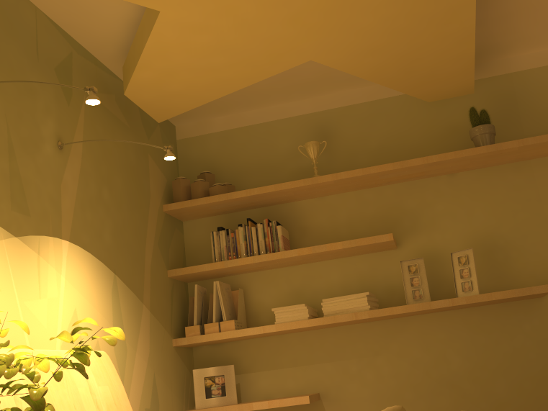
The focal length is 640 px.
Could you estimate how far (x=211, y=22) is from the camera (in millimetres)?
2709

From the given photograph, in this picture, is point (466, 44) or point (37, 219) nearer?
point (37, 219)

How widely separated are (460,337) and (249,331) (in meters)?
1.19

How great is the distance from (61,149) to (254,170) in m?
1.48

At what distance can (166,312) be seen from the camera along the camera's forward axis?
3.67 m

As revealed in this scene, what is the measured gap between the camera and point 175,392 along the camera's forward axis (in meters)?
3.59

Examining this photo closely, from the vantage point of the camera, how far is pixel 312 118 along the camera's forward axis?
4095 mm

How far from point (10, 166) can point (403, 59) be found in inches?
74.7

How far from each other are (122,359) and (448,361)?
1.77 metres

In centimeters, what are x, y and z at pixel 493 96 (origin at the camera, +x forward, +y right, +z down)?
(382, 134, -67)

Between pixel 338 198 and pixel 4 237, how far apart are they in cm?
207

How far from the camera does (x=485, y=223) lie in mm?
3663

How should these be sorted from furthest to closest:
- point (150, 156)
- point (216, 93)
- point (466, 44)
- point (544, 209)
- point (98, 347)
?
point (150, 156), point (544, 209), point (216, 93), point (466, 44), point (98, 347)

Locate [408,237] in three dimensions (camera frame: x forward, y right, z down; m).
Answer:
(3.76, 0.80, 0.19)

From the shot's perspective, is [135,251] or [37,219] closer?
[37,219]

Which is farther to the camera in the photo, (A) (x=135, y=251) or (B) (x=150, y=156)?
(B) (x=150, y=156)

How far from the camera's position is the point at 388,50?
310 centimetres

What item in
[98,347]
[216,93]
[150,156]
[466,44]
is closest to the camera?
[98,347]

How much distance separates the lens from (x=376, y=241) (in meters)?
3.50

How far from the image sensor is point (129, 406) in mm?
2737

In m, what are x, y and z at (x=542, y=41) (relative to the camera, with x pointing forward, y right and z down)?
(3.69, 1.59, -0.97)

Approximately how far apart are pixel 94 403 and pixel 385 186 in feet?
6.97

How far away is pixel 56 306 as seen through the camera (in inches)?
104
